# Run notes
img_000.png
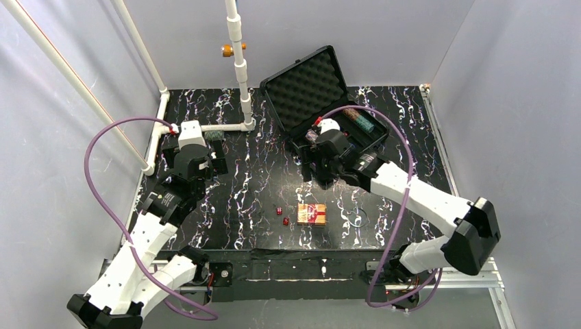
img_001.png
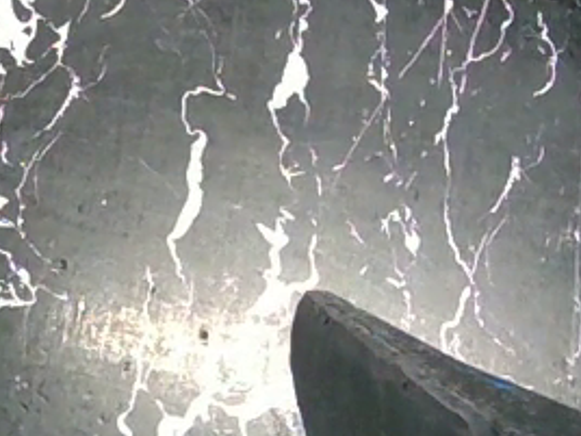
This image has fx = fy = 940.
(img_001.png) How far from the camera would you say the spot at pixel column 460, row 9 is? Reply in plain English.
The spot at pixel column 460, row 9 sits 0.449 m from the camera.
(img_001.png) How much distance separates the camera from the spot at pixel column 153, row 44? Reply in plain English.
Measured from the camera, the spot at pixel column 153, row 44 is 0.411 m away.
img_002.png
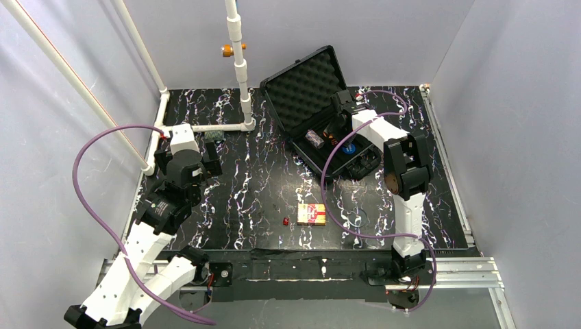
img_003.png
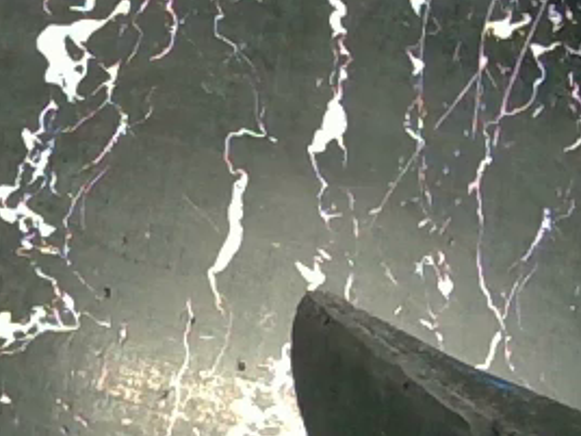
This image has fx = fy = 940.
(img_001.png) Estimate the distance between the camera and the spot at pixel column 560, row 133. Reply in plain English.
The distance from the camera to the spot at pixel column 560, row 133 comes out to 0.445 m.
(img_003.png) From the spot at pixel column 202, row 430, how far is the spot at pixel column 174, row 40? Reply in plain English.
The spot at pixel column 202, row 430 and the spot at pixel column 174, row 40 sit about 0.178 m from each other.
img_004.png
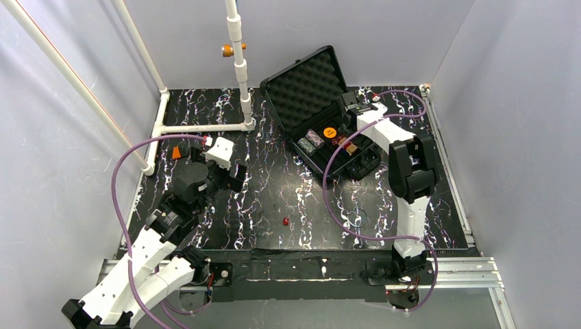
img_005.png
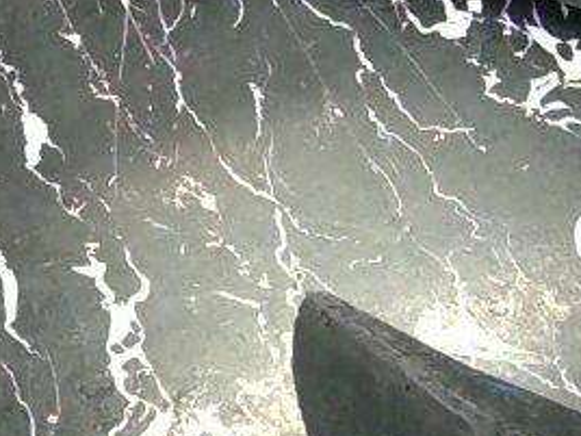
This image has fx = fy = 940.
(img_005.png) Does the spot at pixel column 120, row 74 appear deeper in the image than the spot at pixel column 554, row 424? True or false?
true
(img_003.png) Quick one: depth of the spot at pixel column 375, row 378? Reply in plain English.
Measured from the camera, the spot at pixel column 375, row 378 is 0.124 m away.
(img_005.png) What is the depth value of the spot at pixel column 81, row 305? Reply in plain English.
The distance between the lens and the spot at pixel column 81, row 305 is 0.385 m.
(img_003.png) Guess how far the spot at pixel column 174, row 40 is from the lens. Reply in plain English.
Along the camera's viewing axis, the spot at pixel column 174, row 40 is 0.439 m out.
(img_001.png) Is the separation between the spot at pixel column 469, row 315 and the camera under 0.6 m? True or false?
true
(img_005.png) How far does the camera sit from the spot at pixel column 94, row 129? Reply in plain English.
The camera is separated from the spot at pixel column 94, row 129 by 0.415 m.
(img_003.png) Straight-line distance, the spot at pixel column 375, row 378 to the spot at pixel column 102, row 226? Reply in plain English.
The distance from the spot at pixel column 375, row 378 to the spot at pixel column 102, row 226 is 0.295 m.
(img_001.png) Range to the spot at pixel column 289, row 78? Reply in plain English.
The range from the camera to the spot at pixel column 289, row 78 is 0.422 m.
